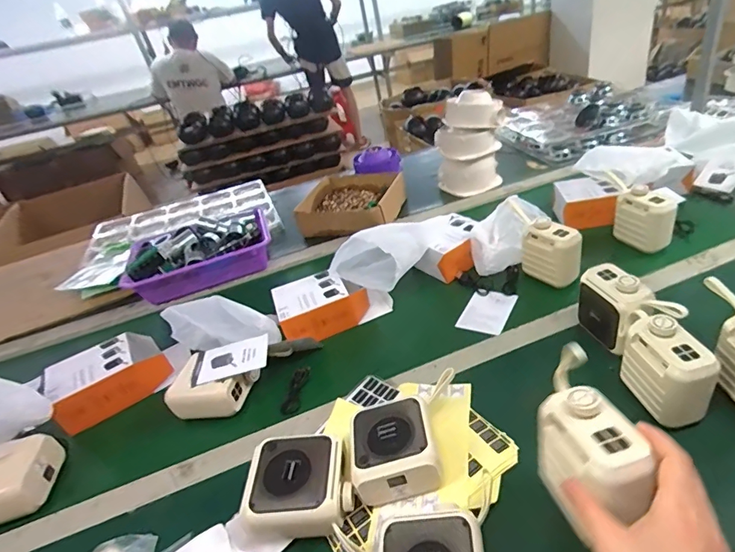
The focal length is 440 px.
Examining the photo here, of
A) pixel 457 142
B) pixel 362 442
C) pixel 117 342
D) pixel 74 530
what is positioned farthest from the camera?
pixel 457 142

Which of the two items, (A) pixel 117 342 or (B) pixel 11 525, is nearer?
(B) pixel 11 525

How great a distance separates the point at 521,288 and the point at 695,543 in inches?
19.52

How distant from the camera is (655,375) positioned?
0.417 meters

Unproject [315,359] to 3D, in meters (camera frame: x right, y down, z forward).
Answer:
(-0.078, 0.131, 0.697)

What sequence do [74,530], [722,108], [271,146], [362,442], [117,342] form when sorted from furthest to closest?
1. [271,146]
2. [722,108]
3. [117,342]
4. [74,530]
5. [362,442]

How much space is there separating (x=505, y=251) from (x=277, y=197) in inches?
29.18

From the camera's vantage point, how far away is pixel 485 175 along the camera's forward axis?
3.334 ft

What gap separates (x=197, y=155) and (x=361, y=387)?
2392 mm

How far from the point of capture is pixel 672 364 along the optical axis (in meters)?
0.401

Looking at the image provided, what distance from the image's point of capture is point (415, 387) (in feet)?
1.844

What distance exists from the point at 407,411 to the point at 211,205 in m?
1.010

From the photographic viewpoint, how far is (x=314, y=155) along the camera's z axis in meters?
2.629

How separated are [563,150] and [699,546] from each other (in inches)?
40.66

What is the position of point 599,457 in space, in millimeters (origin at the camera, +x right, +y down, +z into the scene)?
(164, 128, 290)

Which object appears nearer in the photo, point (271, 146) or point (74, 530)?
point (74, 530)

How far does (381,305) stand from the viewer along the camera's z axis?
746 mm

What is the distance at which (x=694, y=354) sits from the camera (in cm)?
40.1

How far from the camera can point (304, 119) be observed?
8.427ft

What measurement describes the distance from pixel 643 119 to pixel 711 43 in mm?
215

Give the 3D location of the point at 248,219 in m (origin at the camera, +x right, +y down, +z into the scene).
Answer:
(-0.250, -0.122, 0.974)

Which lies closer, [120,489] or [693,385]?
[693,385]

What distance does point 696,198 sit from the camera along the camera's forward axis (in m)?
0.819
